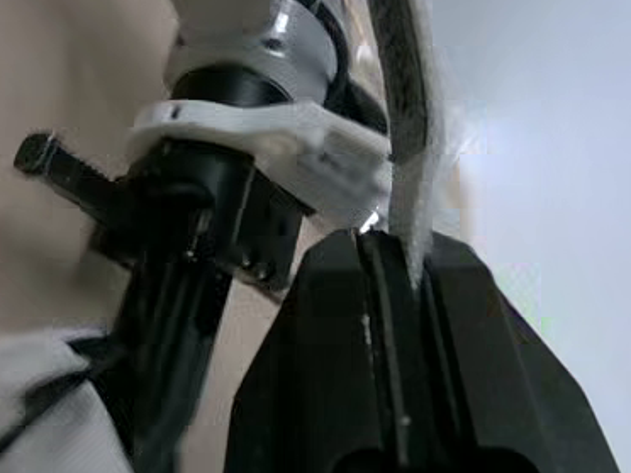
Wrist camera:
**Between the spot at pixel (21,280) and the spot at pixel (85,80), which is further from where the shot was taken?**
the spot at pixel (85,80)

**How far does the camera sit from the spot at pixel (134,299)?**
212 millimeters

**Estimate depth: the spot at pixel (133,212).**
214 millimeters

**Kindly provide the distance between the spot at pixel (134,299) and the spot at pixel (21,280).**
34 millimeters

